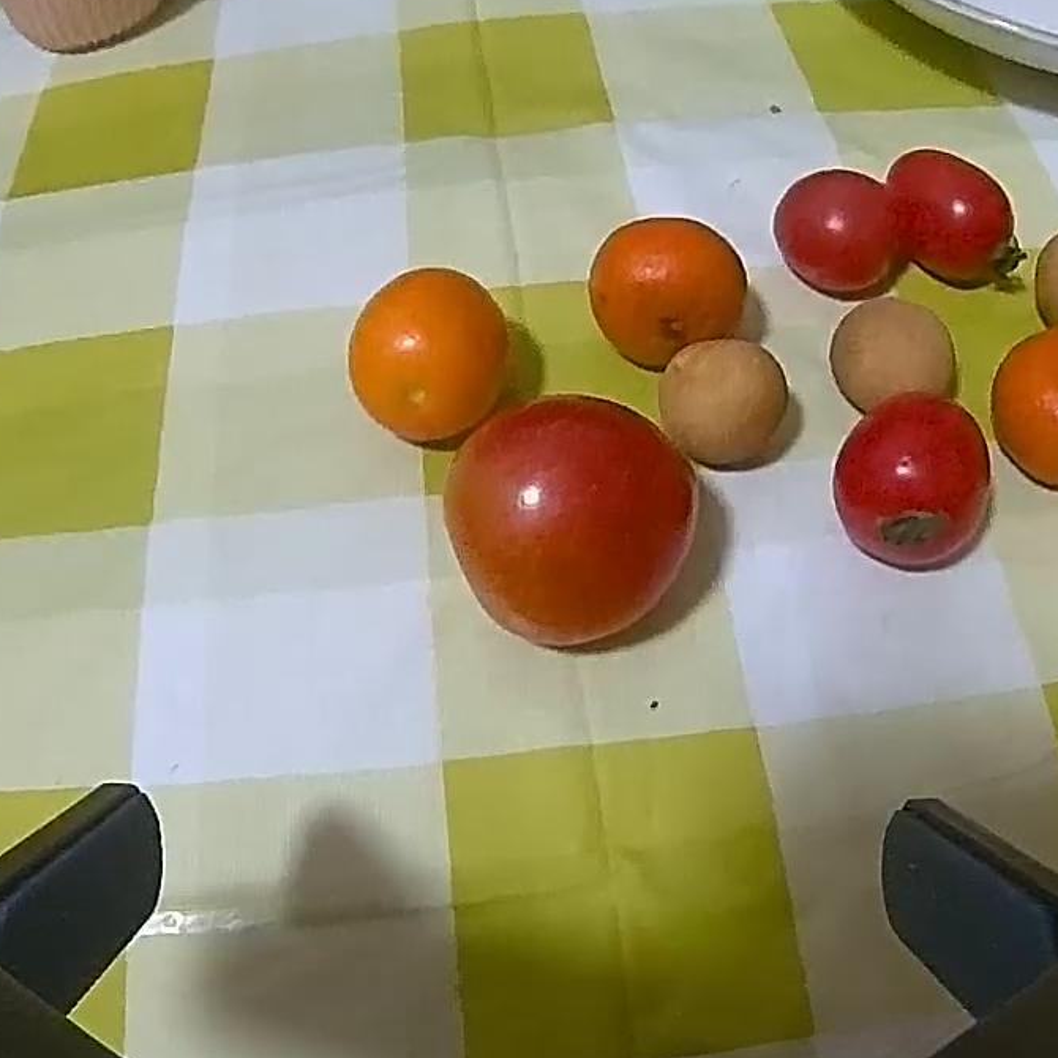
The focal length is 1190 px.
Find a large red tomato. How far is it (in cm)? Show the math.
Pixel: (572, 507)
Opposite edges: (456, 557), (694, 478)
Size in the image = √((694 − 456)² + (557 − 478)²) = 251 px
Actual size ≈ 4.2 cm
Distance from the camera = focal length × actual size / size in the image = 1190 × 4.2 / 251 = 19.9 cm
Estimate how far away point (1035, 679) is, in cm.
20.5
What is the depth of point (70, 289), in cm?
27.1
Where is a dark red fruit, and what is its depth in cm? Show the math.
Pixel: (913, 465)
Opposite edges: (912, 393), (912, 567)
Size in the image = 567 − 393 = 174 px
Actual size ≈ 3.2 cm
Distance from the camera = focal length × actual size / size in the image = 1190 × 3.2 / 174 = 21.9 cm
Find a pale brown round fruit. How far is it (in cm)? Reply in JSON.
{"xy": [888, 351], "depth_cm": 22.8}
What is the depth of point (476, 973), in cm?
18.1
